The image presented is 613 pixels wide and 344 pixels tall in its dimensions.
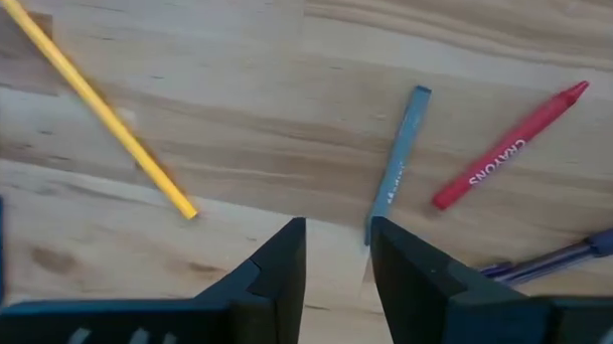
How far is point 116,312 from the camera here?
0.113 feet

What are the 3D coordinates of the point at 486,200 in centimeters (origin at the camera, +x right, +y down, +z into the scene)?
(9.7, 1.5, 17.3)

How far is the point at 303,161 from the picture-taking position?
0.18 metres

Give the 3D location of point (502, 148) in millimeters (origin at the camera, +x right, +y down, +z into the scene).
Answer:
(99, -12, 162)

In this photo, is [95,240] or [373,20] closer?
[373,20]

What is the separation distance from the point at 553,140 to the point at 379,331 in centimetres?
14.4

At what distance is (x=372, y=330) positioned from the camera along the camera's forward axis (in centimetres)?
20.0

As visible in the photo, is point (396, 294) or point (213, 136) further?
point (213, 136)

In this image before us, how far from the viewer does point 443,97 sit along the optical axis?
0.17m

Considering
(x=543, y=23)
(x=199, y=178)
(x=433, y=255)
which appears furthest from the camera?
(x=199, y=178)

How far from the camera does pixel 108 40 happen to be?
0.597 ft

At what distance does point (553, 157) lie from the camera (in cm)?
16.4

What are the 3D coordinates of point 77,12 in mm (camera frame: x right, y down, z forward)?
(-127, -88, 181)

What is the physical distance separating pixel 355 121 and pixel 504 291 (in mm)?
124

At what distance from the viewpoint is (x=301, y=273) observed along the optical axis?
86 mm

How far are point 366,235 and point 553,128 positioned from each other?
110mm

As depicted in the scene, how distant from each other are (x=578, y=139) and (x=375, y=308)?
141mm

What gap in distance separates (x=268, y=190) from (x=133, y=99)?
3.67 inches

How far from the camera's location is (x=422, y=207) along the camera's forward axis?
17.9cm

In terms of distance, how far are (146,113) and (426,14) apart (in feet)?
0.52

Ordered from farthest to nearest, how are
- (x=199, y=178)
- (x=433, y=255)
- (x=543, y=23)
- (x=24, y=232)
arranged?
(x=24, y=232), (x=199, y=178), (x=543, y=23), (x=433, y=255)

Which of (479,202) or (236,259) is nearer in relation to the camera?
(479,202)

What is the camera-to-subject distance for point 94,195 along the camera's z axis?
0.20 metres
